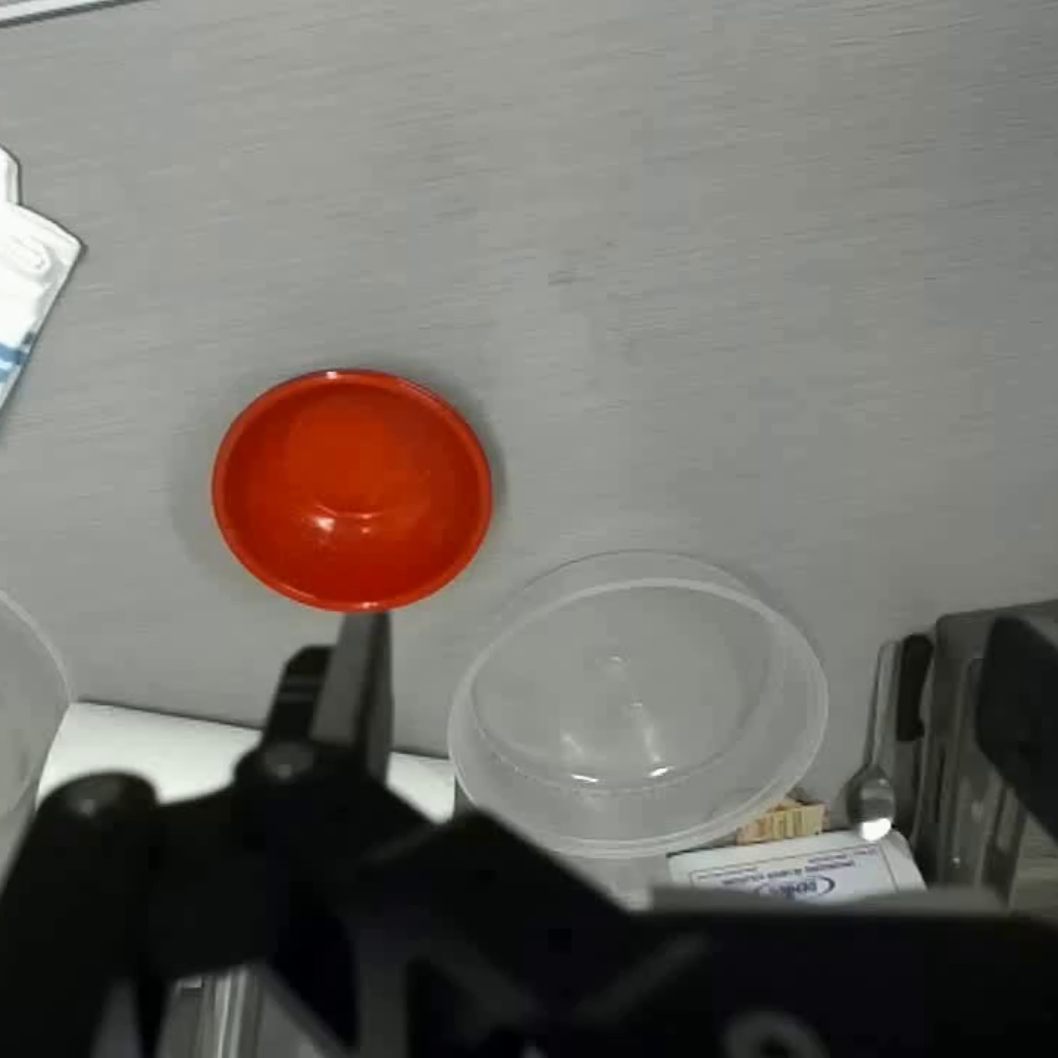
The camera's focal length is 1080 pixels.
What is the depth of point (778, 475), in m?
0.694
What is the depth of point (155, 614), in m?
0.745
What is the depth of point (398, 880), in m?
0.091
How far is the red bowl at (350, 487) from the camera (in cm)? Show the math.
Physical span ≈ 16.6 cm
Edges: (212, 490), (491, 490)
Span in pixels = 491 − 212 = 279 px
Depth = focal length × physical span ÷ span in pixels = 1080 × 16.6 ÷ 279 = 64.3 cm
